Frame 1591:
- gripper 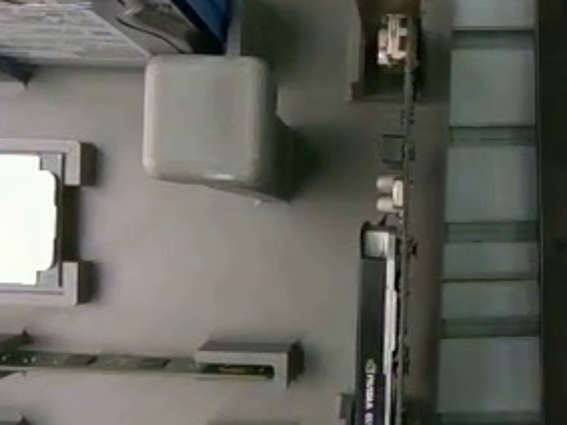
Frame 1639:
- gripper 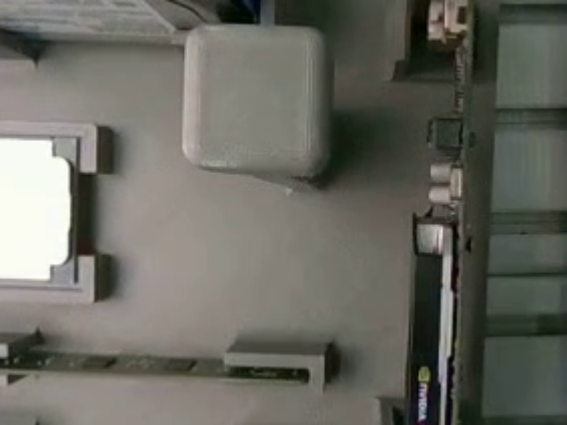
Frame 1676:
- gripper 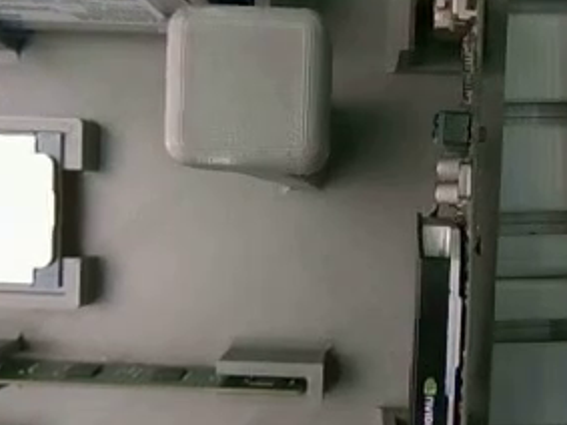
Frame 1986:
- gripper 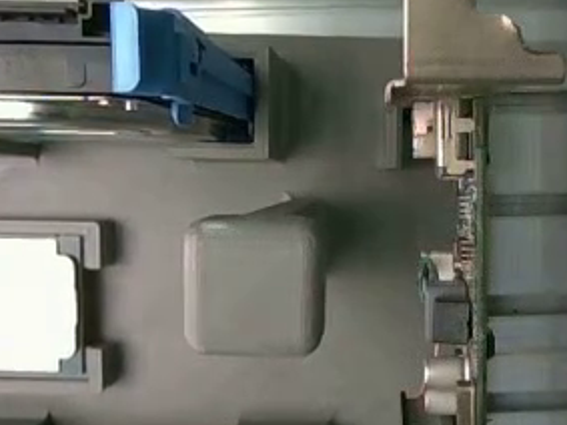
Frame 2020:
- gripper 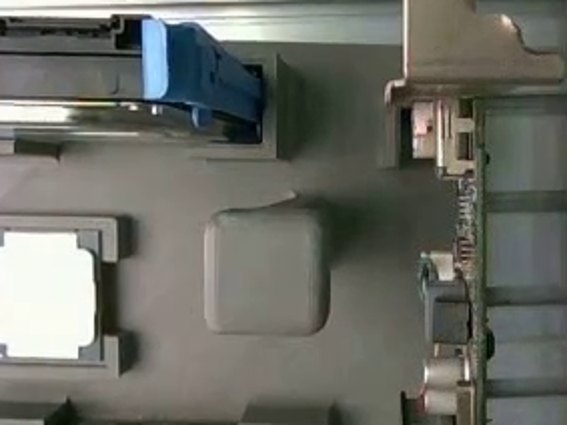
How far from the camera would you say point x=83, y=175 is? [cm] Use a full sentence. Point x=83, y=175 is at a depth of 33.5 centimetres.
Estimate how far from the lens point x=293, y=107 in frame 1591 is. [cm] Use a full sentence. Measured from the camera, point x=293, y=107 in frame 1591 is 32.6 centimetres away.
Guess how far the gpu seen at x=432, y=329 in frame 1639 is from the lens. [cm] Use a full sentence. The estimated depth of the gpu seen at x=432, y=329 in frame 1639 from the camera is 22.0 centimetres.
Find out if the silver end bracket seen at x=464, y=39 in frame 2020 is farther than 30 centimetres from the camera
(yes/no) No.
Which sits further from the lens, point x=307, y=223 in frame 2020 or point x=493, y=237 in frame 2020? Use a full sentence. As for point x=493, y=237 in frame 2020 and point x=307, y=223 in frame 2020, the farther away is point x=493, y=237 in frame 2020.
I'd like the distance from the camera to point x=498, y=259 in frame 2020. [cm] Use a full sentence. In camera coordinates, point x=498, y=259 in frame 2020 has a depth of 32.2 centimetres.
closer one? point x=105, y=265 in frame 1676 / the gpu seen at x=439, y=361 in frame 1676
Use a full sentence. Looking at point x=105, y=265 in frame 1676 and the gpu seen at x=439, y=361 in frame 1676, what sits nearer the lens is the gpu seen at x=439, y=361 in frame 1676.
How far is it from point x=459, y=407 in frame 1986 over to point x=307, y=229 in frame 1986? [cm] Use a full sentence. Between point x=459, y=407 in frame 1986 and point x=307, y=229 in frame 1986, the distance is 4.9 centimetres.
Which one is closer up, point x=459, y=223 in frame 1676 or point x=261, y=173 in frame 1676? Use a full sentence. Of point x=459, y=223 in frame 1676 and point x=261, y=173 in frame 1676, the camera is closer to point x=261, y=173 in frame 1676.
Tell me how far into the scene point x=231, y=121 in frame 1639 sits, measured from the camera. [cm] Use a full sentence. The depth of point x=231, y=121 in frame 1639 is 16.1 centimetres.
